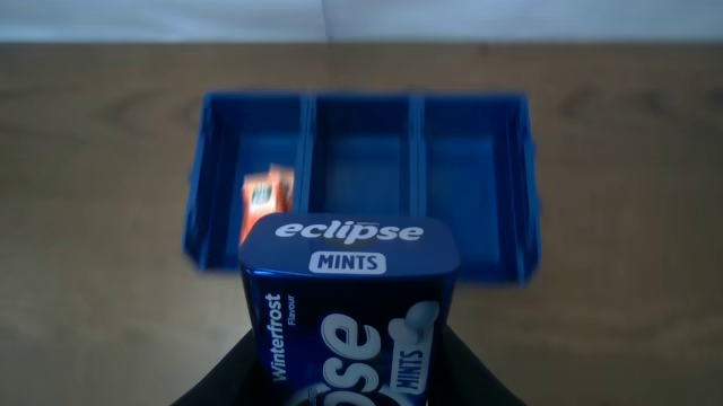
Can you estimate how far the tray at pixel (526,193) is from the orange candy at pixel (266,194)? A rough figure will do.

about 23 cm

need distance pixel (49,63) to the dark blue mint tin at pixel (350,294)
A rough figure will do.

about 58 cm

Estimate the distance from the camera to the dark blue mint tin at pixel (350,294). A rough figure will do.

about 6 cm

